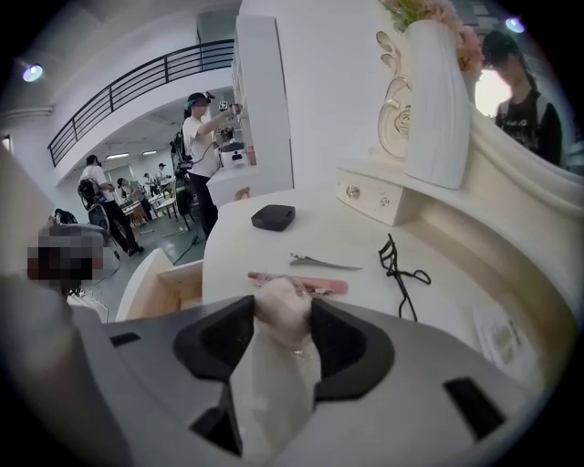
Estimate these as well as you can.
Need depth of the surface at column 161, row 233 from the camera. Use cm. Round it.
207 centimetres
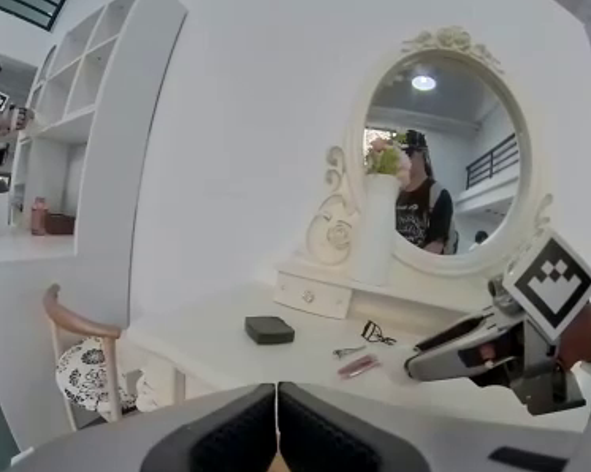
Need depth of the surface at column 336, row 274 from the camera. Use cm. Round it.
55 centimetres
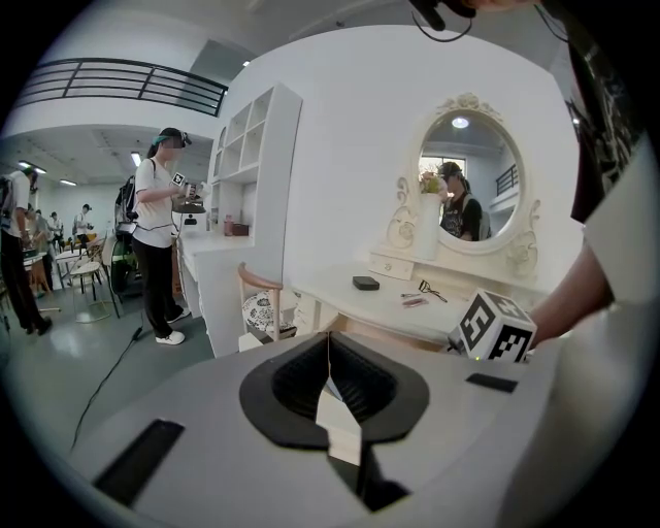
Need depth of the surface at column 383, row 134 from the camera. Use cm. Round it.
61 centimetres
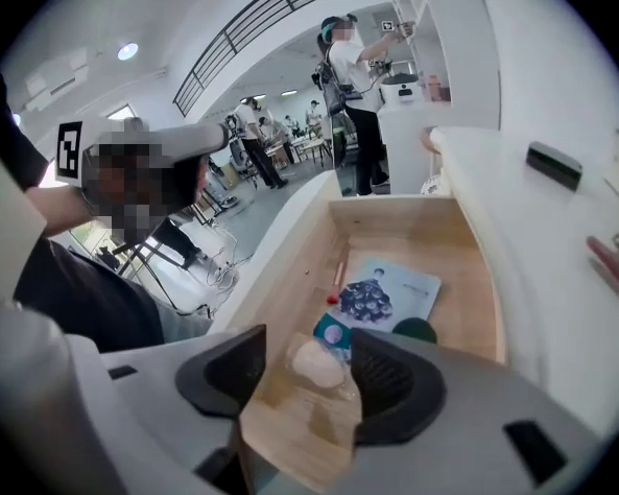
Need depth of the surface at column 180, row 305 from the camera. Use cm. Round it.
144 centimetres
